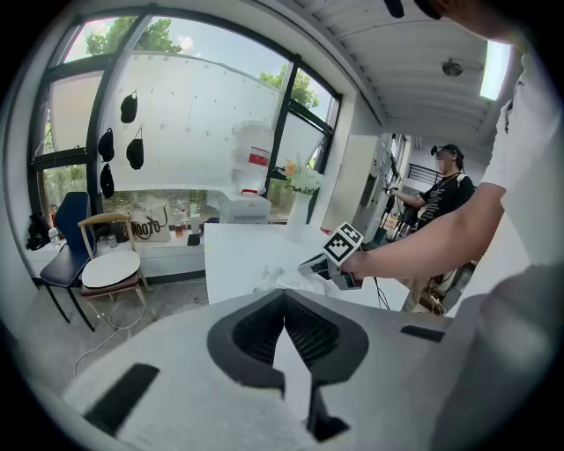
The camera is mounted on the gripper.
<question>What's the range from the camera to the spot at pixel 218,286? Roughly is fine.</question>
<answer>30 cm</answer>
<question>distance the spot at pixel 295,209 and the spot at pixel 218,286
Roughly is fine.</question>
<answer>45 cm</answer>
<question>From the camera, how far is the spot at pixel 295,209? Roughly is fine.</question>
<answer>61 cm</answer>
<question>is the spot at pixel 393,167 behind the spot at pixel 274,128 depth-wise
Answer yes or no.</question>
<answer>yes</answer>
